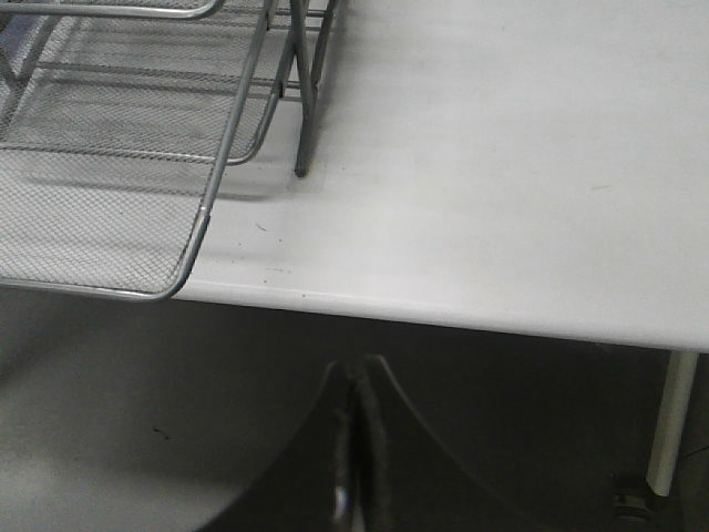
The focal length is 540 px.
I'd like to know the distance between the surface at (415, 114) and the surface at (458, 474). Use meters.
Answer: 0.453 metres
Can you tell if the surface at (101, 417) is more than 2.9 metres away from the camera?
Answer: No
Which one is closer up, the surface at (338, 443) or the surface at (165, 129)?
Answer: The surface at (338, 443)
Who is nearer to the camera, the surface at (687, 252) or the surface at (41, 306)?
Answer: The surface at (687, 252)
How far from the camera would you say the surface at (415, 114) is in meters?
Answer: 0.495 metres
How far are the surface at (687, 252) and the surface at (101, 417) from each other in meters?
Answer: 1.118 metres
